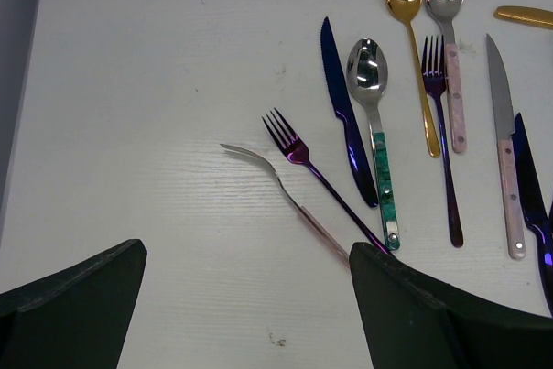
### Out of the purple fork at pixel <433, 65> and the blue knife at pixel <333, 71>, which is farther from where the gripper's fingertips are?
purple fork

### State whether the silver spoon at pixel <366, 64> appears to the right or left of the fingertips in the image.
right

